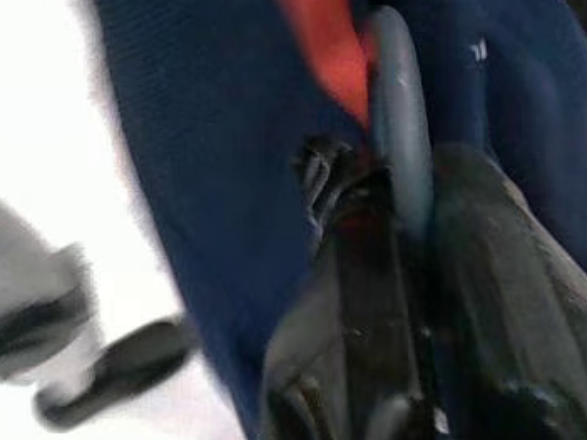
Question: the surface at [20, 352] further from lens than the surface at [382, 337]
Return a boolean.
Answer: true

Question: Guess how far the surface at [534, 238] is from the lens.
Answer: approx. 6.7 cm

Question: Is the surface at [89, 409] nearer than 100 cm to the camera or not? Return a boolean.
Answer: true

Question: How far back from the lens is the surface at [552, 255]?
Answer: approx. 6.5 cm

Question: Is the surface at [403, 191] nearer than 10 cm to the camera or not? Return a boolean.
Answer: true

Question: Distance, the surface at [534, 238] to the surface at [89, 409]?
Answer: approx. 72.6 cm

